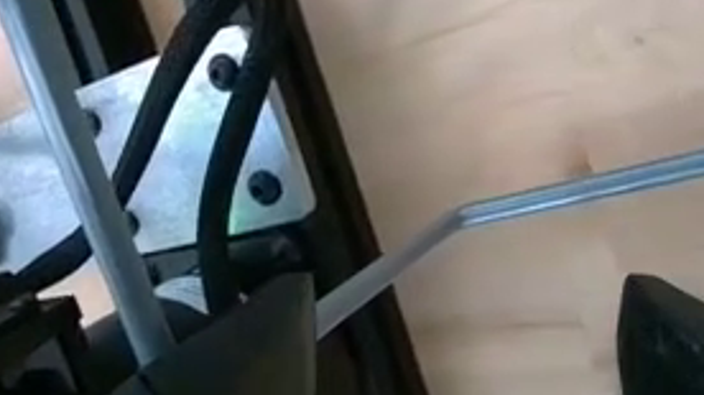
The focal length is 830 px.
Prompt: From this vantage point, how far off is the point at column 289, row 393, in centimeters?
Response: 8.8 centimeters

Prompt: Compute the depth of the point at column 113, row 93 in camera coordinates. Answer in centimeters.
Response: 21.6 centimeters

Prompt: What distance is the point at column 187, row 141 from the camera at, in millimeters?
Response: 207 millimeters

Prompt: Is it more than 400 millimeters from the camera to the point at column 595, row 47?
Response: no

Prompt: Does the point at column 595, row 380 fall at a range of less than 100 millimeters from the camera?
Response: no

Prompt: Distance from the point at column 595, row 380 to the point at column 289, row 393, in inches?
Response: 5.3 inches

